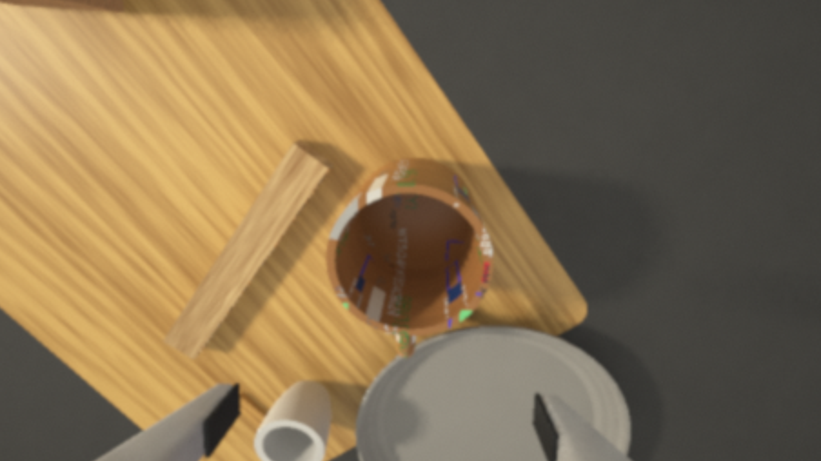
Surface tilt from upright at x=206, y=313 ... 90°
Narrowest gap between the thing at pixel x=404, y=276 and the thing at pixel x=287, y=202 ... 2.1 cm
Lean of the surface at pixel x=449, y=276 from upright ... 1°
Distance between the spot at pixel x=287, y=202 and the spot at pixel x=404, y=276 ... 8.2 cm
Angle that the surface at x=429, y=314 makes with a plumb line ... 1°
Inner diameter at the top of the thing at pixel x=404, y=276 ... 6.9 cm
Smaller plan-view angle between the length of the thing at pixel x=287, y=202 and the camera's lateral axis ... 53°
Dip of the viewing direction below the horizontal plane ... 69°
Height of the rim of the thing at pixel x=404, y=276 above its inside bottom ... 6.4 cm
